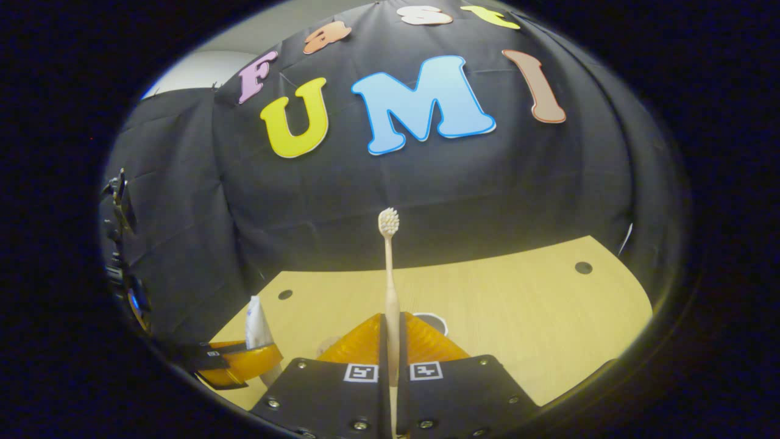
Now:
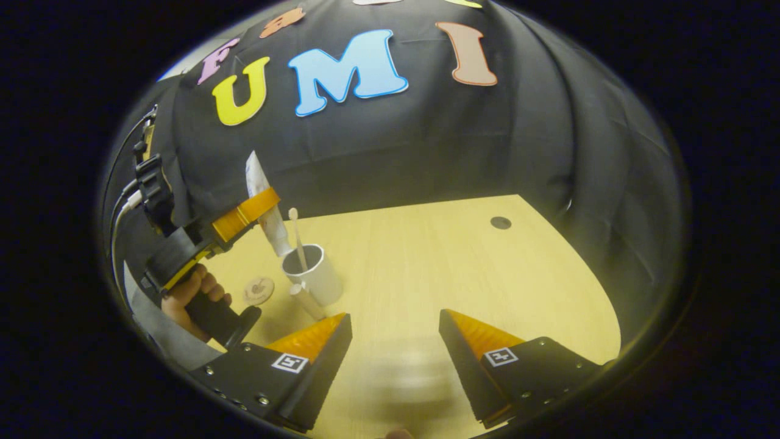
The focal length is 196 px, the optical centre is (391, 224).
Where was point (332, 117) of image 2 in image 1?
[412, 158]
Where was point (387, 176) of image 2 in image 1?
[476, 225]
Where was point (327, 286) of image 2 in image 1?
hidden
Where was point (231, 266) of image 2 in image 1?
[293, 319]
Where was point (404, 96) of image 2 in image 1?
[491, 136]
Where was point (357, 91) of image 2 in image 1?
[441, 129]
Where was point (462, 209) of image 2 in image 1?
[548, 257]
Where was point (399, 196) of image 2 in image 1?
[486, 246]
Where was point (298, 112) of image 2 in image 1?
[372, 149]
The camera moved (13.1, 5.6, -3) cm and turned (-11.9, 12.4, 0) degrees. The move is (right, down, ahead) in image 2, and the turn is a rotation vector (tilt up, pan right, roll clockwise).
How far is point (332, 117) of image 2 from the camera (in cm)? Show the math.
Match in image 1: (412, 158)
Lens distortion: too large to triangulate
Depth ≈ 47.1 cm
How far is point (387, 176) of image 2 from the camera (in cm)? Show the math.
Match in image 1: (476, 225)
Lens distortion: too large to triangulate
Depth ≈ 55.9 cm
